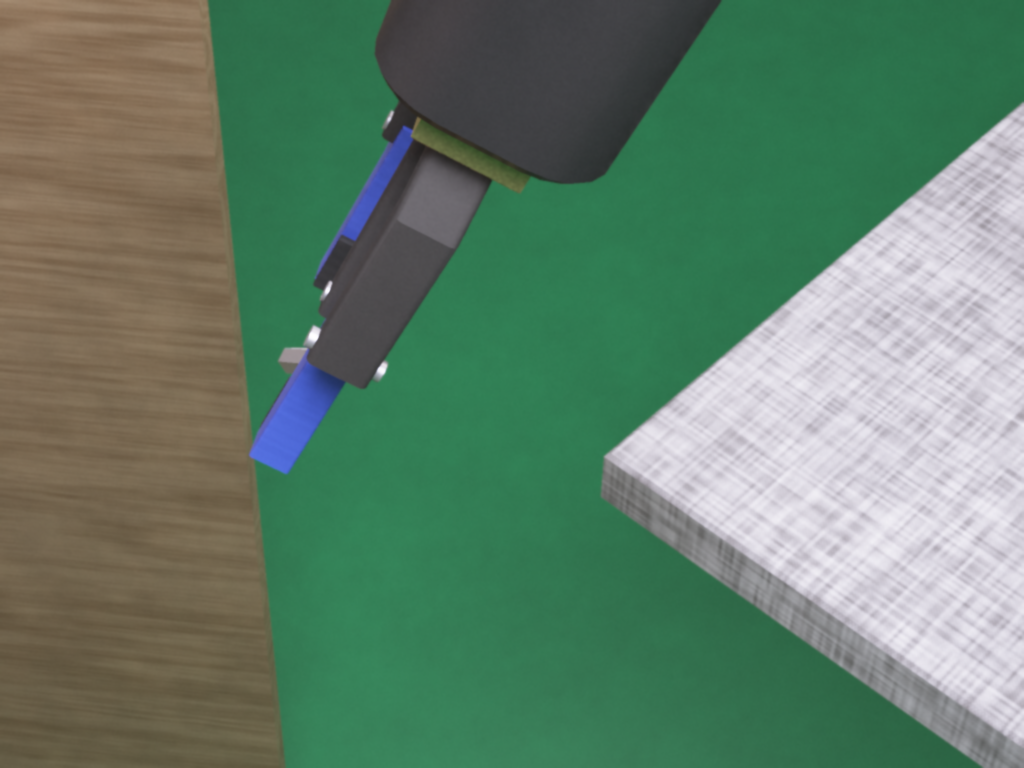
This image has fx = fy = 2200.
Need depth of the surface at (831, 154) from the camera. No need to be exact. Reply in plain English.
7 feet or so.
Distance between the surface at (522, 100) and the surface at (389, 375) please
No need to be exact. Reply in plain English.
Looks like 5 feet.
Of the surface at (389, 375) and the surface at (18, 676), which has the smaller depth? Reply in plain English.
It's the surface at (18, 676).
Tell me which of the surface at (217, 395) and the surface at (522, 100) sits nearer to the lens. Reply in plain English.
Closer: the surface at (522, 100)
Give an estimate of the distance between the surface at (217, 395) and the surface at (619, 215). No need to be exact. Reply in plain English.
It's about 3 feet.
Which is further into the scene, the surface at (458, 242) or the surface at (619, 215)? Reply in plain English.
The surface at (619, 215) is deeper.
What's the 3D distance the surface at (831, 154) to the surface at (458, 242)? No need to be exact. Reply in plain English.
~6 feet
